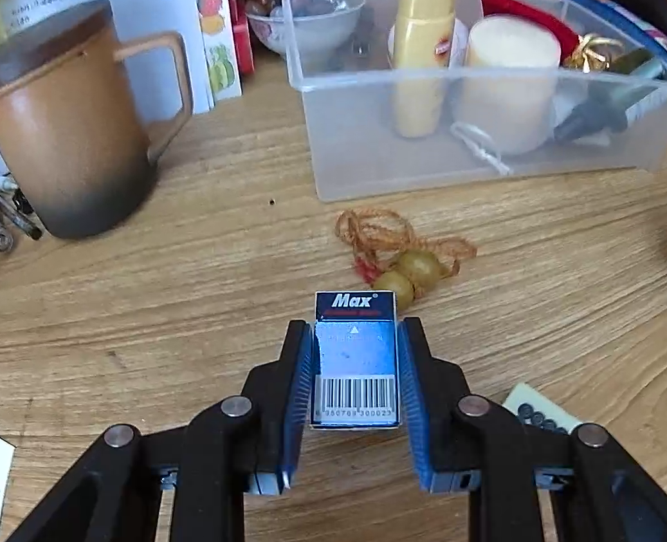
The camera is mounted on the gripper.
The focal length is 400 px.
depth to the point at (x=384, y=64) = 300 millimetres
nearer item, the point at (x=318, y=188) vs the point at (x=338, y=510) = The point at (x=338, y=510)
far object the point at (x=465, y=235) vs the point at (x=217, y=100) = The point at (x=217, y=100)
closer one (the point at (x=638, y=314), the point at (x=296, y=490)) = The point at (x=296, y=490)
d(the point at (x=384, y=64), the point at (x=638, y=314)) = 270 millimetres
